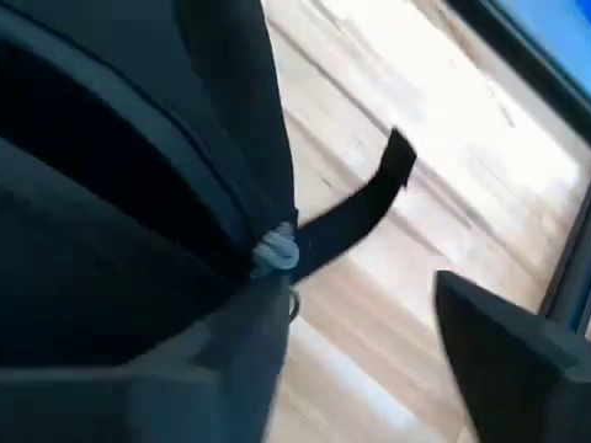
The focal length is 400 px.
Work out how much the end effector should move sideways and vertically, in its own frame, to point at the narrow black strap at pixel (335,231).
left 1 centimeter / down 3 centimeters

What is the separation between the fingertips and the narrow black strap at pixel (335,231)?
11 centimeters

